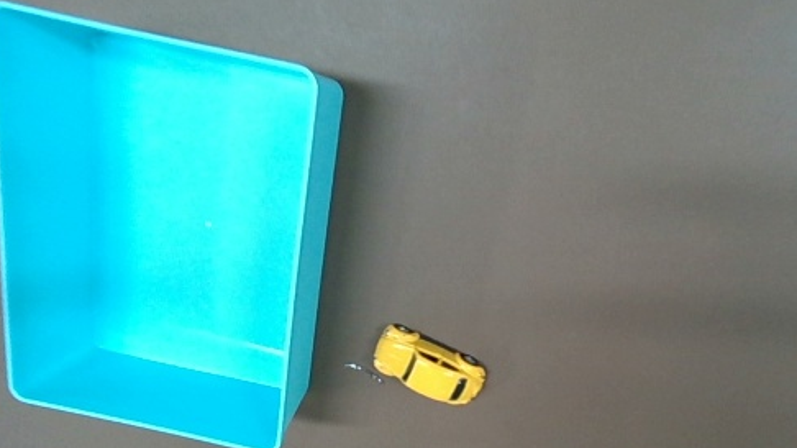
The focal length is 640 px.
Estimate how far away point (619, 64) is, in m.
0.53
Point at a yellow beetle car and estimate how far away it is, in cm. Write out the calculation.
Position in the image: (435, 370)
Opposite edges: (377, 344), (480, 390)
Size in pixels = √((480 - 377)² + (390 - 344)²) = 113 px
Physical size ≈ 10.7 cm
Distance = focal length · physical size / size in pixels = 640 · 10.7 / 113 = 60.6 cm
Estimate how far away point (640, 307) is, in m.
0.59
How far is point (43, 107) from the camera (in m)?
0.50
